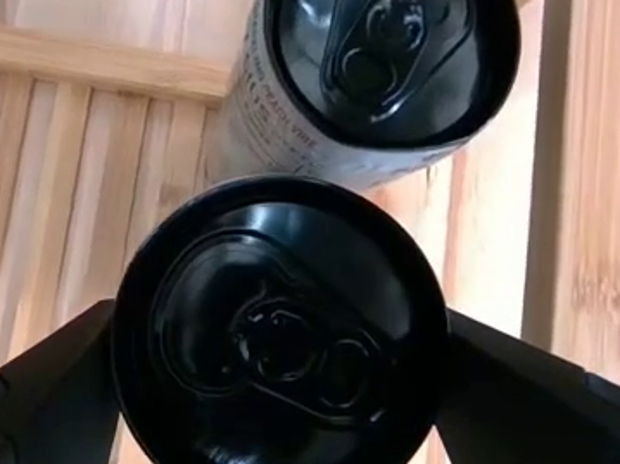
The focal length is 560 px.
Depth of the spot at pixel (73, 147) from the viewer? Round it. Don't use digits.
Twenty-four centimetres
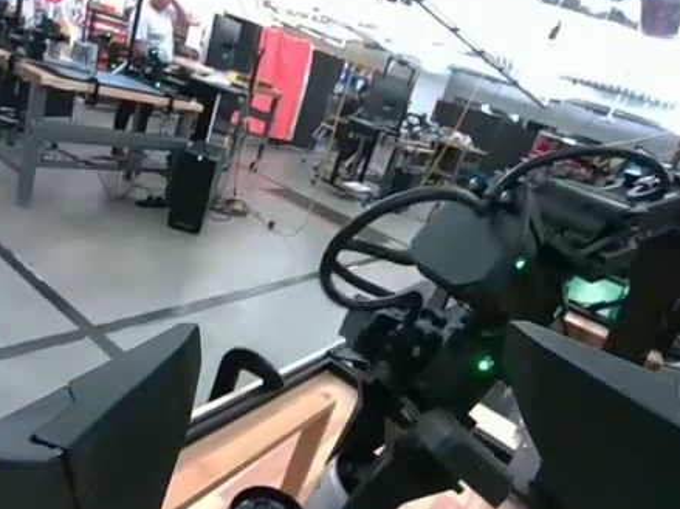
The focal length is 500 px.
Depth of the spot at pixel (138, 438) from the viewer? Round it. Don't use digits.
Seven centimetres
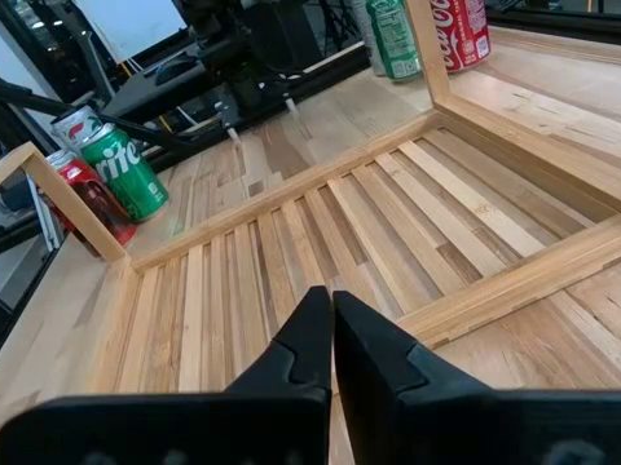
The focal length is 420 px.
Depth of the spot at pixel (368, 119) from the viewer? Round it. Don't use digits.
Fifty-three centimetres
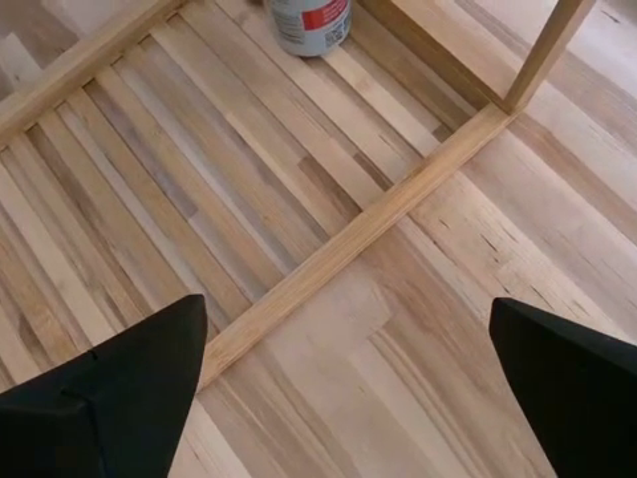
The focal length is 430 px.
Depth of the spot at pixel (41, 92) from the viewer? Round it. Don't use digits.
Thirty-one centimetres
